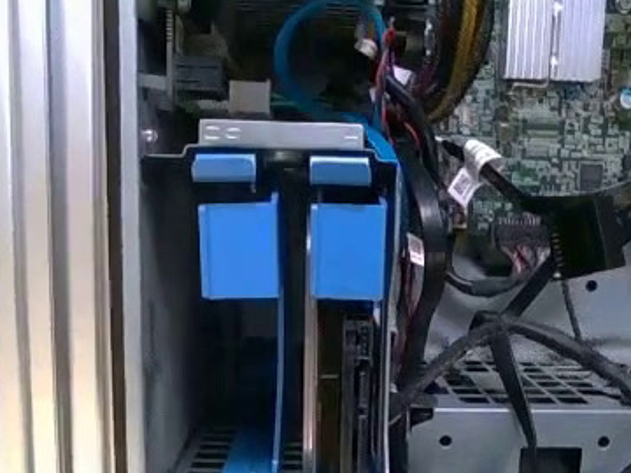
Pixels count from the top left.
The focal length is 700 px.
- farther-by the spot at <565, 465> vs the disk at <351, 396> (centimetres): 5.7
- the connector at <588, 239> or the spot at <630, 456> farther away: spot at <630, 456>
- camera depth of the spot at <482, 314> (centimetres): 27.7
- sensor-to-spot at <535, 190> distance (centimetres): 32.5
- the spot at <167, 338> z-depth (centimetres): 22.8
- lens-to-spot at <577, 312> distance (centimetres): 34.1
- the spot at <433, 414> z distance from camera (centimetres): 25.0
